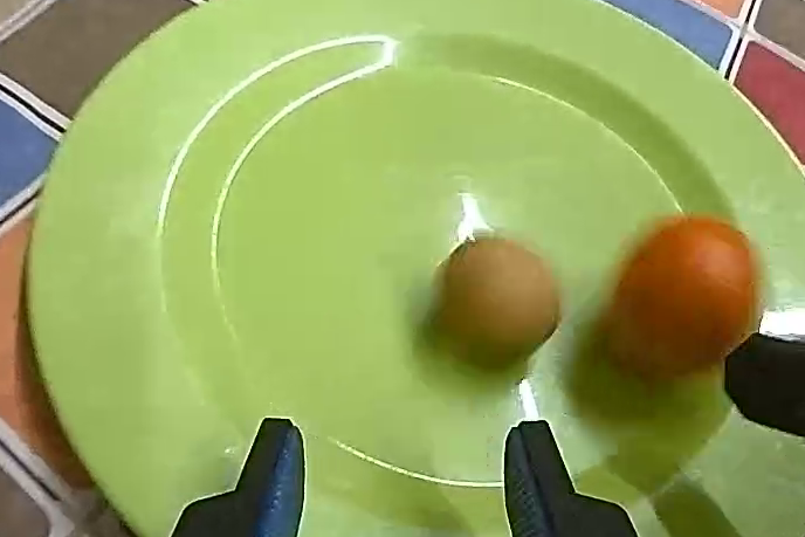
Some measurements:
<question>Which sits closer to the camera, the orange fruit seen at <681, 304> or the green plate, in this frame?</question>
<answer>The orange fruit</answer>
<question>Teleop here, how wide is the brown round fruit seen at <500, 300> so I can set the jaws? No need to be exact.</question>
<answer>3 centimetres</answer>
